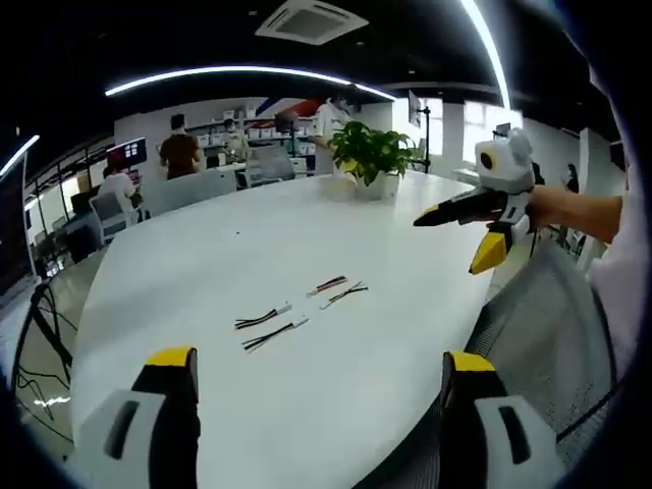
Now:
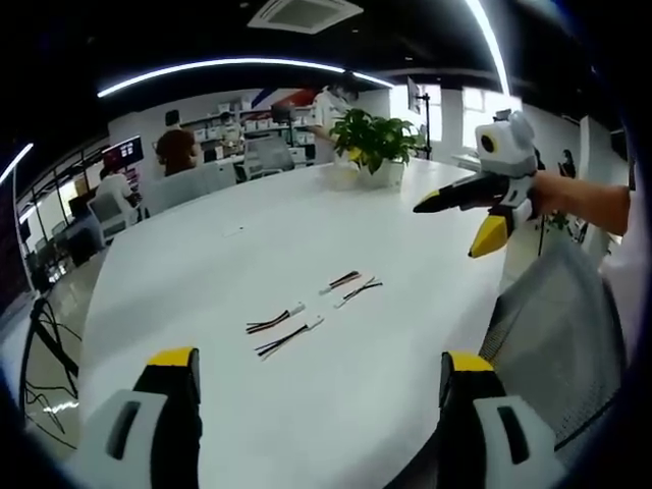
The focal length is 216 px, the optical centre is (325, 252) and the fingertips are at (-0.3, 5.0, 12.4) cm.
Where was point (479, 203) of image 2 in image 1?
[477, 217]
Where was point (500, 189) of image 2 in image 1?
[498, 205]
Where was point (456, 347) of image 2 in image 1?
[452, 349]
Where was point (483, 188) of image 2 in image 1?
[481, 203]
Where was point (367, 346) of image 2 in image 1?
[349, 345]
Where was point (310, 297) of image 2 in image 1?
[297, 298]
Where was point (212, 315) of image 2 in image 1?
[204, 312]
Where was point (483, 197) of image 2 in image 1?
[481, 211]
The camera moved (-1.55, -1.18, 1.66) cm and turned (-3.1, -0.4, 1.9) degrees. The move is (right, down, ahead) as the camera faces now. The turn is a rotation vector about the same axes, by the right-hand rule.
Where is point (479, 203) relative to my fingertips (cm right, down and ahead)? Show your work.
Same point in image 1: (477, 217)
Lens distortion: too large to triangulate
Estimated depth ≈ 21.7 cm
Right of the camera ≈ 19.5 cm
Down from the camera ≈ -6.2 cm
Offset = (right, down, depth) - fingertips = (19.5, -6.2, 21.7) - (-0.3, 5.0, 12.4) = (19.8, -11.2, 9.3) cm
Between the fingers? no
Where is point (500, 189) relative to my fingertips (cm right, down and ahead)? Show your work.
Same point in image 1: (498, 205)
Lens distortion: too large to triangulate
Estimated depth ≈ 19.7 cm
Right of the camera ≈ 22.2 cm
Down from the camera ≈ -7.9 cm
Offset = (right, down, depth) - fingertips = (22.2, -7.9, 19.7) - (-0.3, 5.0, 12.4) = (22.5, -12.9, 7.3) cm
Between the fingers? no
